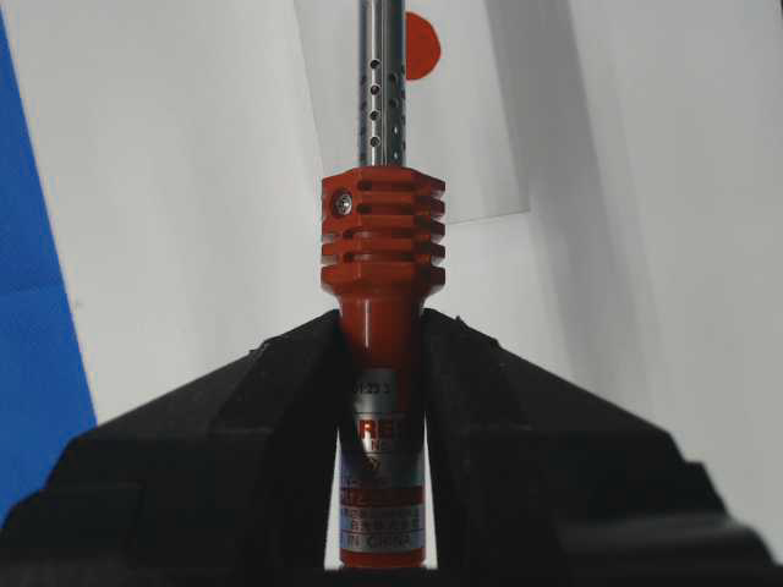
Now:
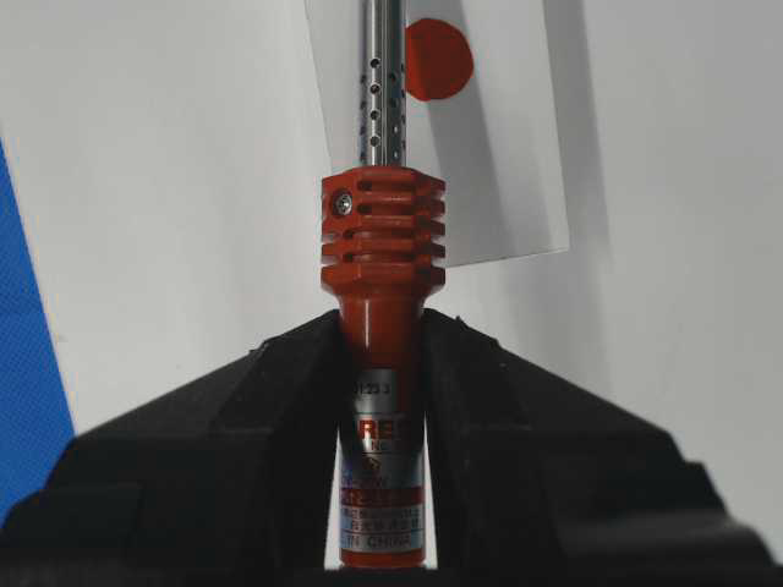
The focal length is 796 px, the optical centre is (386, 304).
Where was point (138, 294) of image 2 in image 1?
[149, 263]
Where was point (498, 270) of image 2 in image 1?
[471, 236]
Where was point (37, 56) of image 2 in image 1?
[60, 54]
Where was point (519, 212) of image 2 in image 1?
[486, 177]
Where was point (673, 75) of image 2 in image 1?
[620, 59]
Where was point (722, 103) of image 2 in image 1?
[664, 83]
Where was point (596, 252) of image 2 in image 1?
[558, 218]
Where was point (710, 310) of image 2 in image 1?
[663, 268]
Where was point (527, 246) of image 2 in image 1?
[494, 207]
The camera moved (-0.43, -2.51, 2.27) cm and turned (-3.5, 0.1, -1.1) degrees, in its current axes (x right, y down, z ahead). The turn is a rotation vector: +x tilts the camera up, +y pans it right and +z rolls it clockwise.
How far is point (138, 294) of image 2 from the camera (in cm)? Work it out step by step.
In image 1: (149, 263)
Lens distortion: small
Corrected for the turn = (149, 263) rotated by (3.5, -0.1, 1.1) degrees = (148, 209)
Parallax in y = 209 − 294 = -85 px
Pixels from centre = 209 − 304 = -95 px
Depth = (focal length × move down − pixels from centre × move ahead) ÷ parallax = (796 × (-2.51) − (-95) × 2.27) ÷ (-85) = (-1997.96 − (-215.65)) ÷ (-85) = -1782.31 ÷ (-85) = 21.0 cm
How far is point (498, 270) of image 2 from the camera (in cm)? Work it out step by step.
In image 1: (471, 236)
Lens distortion: small
Corrected for the turn = (471, 236) rotated by (3.5, -0.1, 1.1) degrees = (472, 188)
Parallax in y = 188 − 270 = -82 px
Pixels from centre = 188 − 304 = -116 px
Depth = (focal length × move down − pixels from centre × move ahead) ÷ parallax = (796 × (-2.51) − (-116) × 2.27) ÷ (-82) = (-1997.96 − (-263.32)) ÷ (-82) = -1734.64 ÷ (-82) = 21.2 cm
